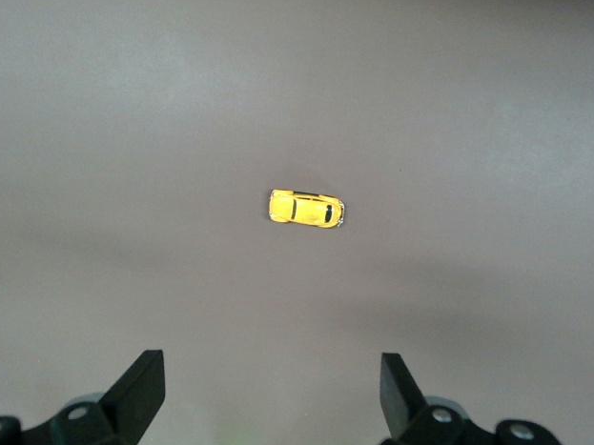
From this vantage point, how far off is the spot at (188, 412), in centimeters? Around 63.6cm.
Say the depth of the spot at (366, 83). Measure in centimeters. Around 52.1cm.
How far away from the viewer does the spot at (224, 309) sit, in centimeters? Around 59.6cm.
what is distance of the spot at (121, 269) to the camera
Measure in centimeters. Around 59.1cm.
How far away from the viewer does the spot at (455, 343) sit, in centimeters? Around 58.8cm.
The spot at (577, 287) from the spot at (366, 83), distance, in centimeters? Around 45.0cm.
